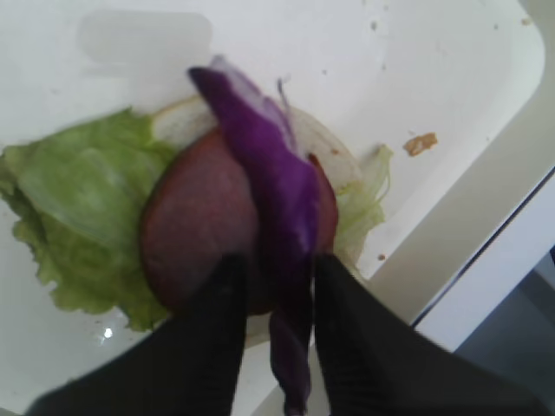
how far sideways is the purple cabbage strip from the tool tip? I'd say 0.3 inches to the left.
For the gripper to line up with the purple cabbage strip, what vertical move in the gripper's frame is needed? Shift 1.8 inches up to line up.
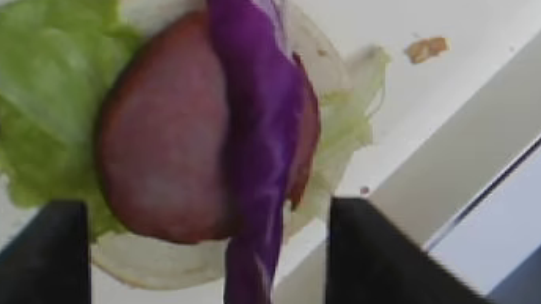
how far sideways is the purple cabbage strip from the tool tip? I'd say 0.4 inches to the right.
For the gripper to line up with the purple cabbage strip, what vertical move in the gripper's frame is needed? Shift 0.6 inches up to line up.
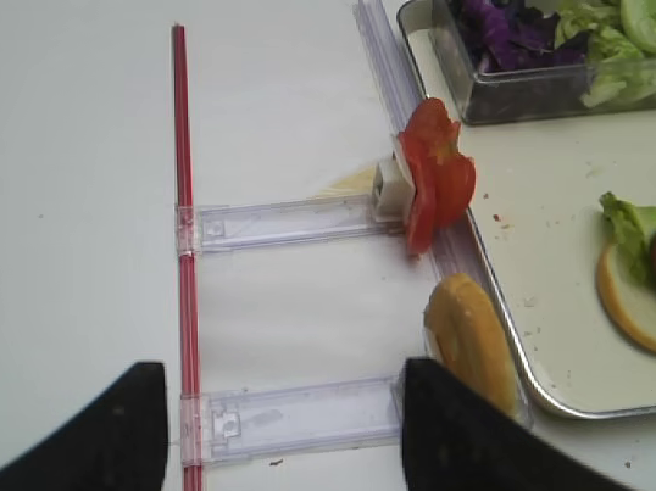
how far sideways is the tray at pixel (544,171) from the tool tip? I'd say 7.4 inches to the right.
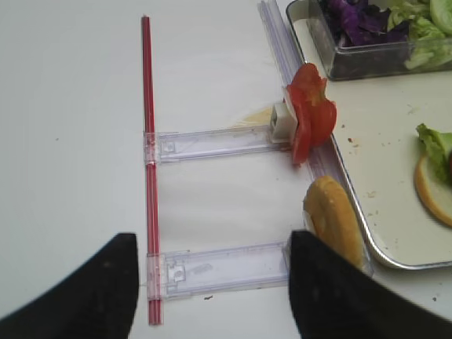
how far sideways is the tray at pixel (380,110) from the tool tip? I'd say 7.4 inches to the right.
